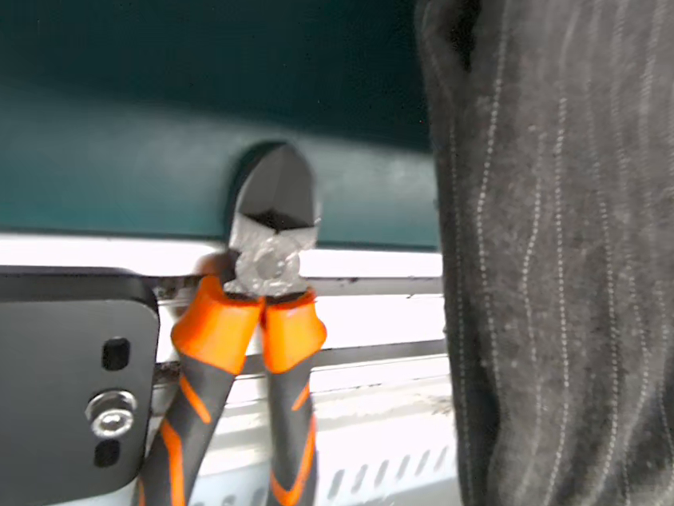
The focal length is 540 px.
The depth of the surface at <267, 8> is 136 millimeters.
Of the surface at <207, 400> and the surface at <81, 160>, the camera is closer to the surface at <81, 160>.
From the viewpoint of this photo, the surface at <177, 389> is 166 millimeters away.
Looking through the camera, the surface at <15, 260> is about 150 millimeters away.
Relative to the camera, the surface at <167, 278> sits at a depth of 164 millimeters.
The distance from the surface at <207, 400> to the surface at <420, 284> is 75 millimeters.
